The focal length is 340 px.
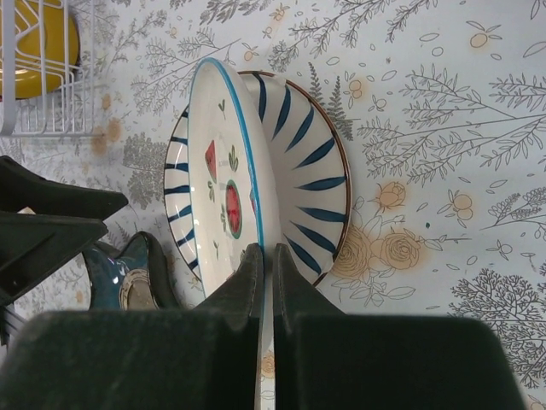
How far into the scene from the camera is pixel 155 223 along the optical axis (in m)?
0.392

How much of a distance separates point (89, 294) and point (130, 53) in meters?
0.349

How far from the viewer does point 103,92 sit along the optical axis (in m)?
0.428

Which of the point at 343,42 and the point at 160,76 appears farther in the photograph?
the point at 160,76

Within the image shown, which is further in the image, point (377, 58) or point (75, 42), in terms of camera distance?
point (75, 42)

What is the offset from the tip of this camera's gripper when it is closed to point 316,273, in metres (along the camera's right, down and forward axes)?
(0.034, 0.030, 0.104)

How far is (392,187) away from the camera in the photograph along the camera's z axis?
0.770 ft

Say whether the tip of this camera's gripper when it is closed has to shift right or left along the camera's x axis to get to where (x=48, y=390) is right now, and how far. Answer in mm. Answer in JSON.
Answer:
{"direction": "left", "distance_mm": 19}

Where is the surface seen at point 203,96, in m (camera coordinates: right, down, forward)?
(-0.051, -0.082, 0.244)

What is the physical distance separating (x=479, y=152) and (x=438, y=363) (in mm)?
210

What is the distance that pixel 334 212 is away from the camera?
248 millimetres

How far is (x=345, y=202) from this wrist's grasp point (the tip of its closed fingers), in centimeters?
11.0

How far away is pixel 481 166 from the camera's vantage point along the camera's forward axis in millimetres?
203

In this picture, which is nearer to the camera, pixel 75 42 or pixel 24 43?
pixel 24 43

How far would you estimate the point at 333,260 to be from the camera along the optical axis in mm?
244

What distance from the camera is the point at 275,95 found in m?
0.258

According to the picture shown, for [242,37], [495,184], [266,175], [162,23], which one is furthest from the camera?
[162,23]

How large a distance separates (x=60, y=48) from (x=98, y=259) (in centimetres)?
27.5

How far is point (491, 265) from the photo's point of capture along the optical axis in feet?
0.673

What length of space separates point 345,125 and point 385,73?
0.044 m

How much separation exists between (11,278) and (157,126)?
20.3 cm

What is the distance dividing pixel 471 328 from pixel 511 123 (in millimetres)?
208

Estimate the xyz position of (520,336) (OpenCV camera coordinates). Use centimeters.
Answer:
(15.0, 7.7, 20.0)

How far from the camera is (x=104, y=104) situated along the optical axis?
0.429 metres

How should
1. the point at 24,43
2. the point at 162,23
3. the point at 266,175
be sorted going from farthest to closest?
the point at 24,43 > the point at 162,23 > the point at 266,175

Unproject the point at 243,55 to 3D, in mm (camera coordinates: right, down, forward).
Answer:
(-26, -135, 296)

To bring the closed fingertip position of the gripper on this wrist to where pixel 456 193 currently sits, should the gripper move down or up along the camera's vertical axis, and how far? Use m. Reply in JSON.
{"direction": "up", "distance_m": 0.029}
